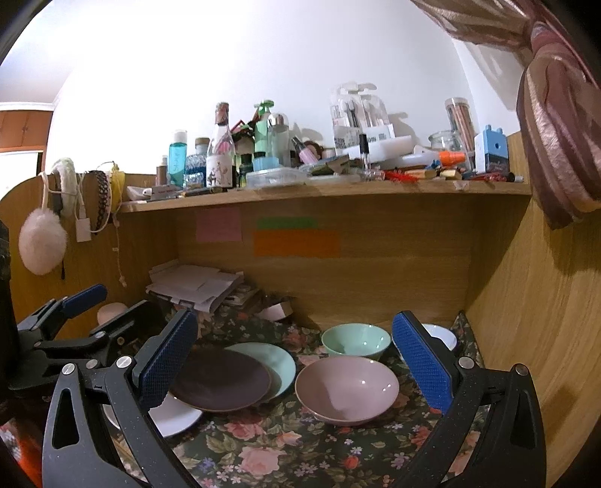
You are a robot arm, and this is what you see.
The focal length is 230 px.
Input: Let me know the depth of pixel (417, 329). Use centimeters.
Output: 9cm, roughly.
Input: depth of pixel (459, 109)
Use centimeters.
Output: 30cm.
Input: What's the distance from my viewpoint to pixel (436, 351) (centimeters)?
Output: Pixel (436, 351) sits about 7cm away.
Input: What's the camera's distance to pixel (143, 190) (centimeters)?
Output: 44cm from the camera.
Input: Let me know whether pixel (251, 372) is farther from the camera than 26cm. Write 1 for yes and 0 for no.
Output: 1
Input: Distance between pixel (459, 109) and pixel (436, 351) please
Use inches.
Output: Looks like 19in.
